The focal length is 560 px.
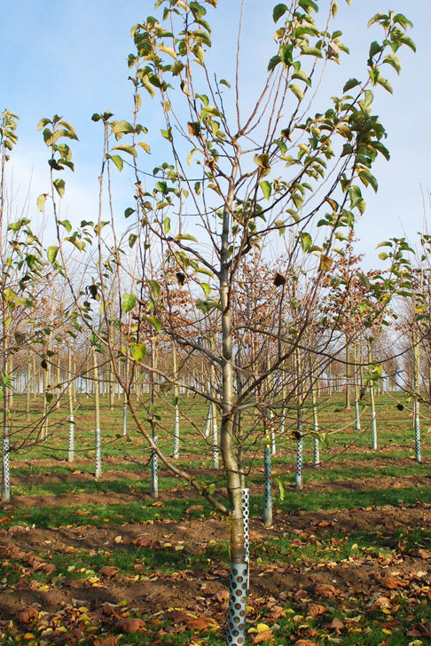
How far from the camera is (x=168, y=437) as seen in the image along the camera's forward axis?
17955 millimetres

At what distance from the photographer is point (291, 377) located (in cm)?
395

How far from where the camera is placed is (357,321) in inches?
255

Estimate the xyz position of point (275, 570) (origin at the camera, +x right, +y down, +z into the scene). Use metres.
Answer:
(0.76, 3.10, 7.06)

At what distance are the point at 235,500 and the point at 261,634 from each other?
246 cm

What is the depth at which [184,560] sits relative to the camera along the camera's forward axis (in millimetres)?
7556

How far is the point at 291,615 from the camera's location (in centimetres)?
583

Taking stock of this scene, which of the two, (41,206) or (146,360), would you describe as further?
(146,360)

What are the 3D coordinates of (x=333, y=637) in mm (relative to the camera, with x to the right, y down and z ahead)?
(1116, 2953, 5281)

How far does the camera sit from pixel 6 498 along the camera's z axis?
10.6m

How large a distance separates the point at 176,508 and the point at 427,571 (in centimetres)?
461

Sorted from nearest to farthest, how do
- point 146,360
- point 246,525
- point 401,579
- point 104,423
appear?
1. point 246,525
2. point 401,579
3. point 146,360
4. point 104,423

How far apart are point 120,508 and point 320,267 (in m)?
8.33

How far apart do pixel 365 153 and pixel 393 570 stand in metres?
5.76

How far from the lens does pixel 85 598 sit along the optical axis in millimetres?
6325

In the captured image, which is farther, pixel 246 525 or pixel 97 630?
pixel 97 630

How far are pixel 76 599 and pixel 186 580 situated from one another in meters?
1.32

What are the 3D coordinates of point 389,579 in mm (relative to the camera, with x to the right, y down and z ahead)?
(2038, 2993, 6524)

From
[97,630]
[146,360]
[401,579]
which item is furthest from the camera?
[146,360]

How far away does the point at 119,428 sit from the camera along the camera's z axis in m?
22.0

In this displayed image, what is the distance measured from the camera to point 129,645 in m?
5.14

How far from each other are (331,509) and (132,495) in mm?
3994

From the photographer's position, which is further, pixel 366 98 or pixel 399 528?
pixel 399 528
